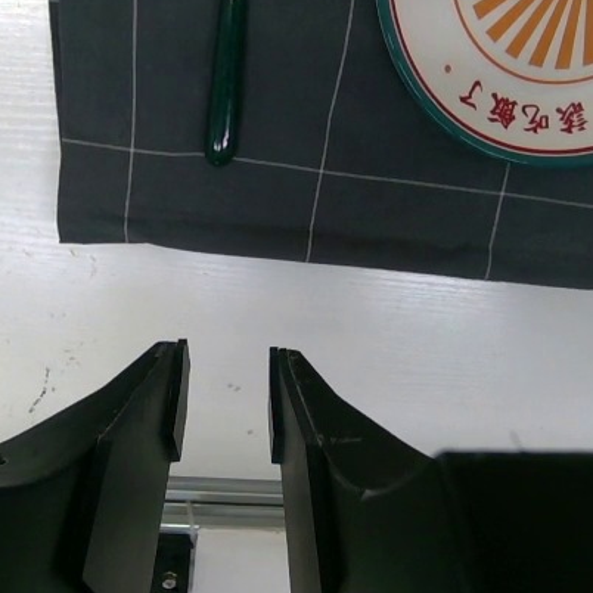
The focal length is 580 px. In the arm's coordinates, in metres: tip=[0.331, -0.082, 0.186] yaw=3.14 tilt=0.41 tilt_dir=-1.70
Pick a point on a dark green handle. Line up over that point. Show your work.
Dark green handle: at (233, 15)
Going straight down, the gripper lands at: (220, 175)
Offset right in the image ≈ 0.007 m
Offset up in the image ≈ 0.076 m
Image right, in the arm's axes = (cos(yaw), sin(yaw)) = (cos(3.14), sin(3.14)) = (-1.000, 0.002)
Image up, in the arm's axes = (-sin(yaw), cos(yaw)) = (-0.002, -1.000)
Move = offset right × image right + offset up × image up = 0.007 × (-1.000, 0.002) + 0.076 × (-0.002, -1.000) = (-0.007, -0.076) m
New position = tip + move = (0.331, -0.082) + (-0.007, -0.076) = (0.324, -0.158) m
Length of the move = √((-0.007)² + (-0.076)²) = 0.076 m
Lined up already (within 0.02 m)? 0.076 ≥ 0.02, so no
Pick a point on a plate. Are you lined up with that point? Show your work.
Plate: at (553, 47)
Going straight down, the gripper lands at: (220, 175)
Offset right in the image ≈ 0.160 m
Offset up in the image ≈ 0.063 m
Image right, in the arm's axes = (cos(yaw), sin(yaw)) = (cos(3.14), sin(3.14)) = (-1.000, 0.002)
Image up, in the arm's axes = (-sin(yaw), cos(yaw)) = (-0.002, -1.000)
Move = offset right × image right + offset up × image up = 0.160 × (-1.000, 0.002) + 0.063 × (-0.002, -1.000) = (-0.160, -0.063) m
New position = tip + move = (0.331, -0.082) + (-0.160, -0.063) = (0.171, -0.145) m
Length of the move = √((-0.160)² + (-0.063)²) = 0.172 m
Lined up (within 0.02 m)? 0.172 ≥ 0.02, so no
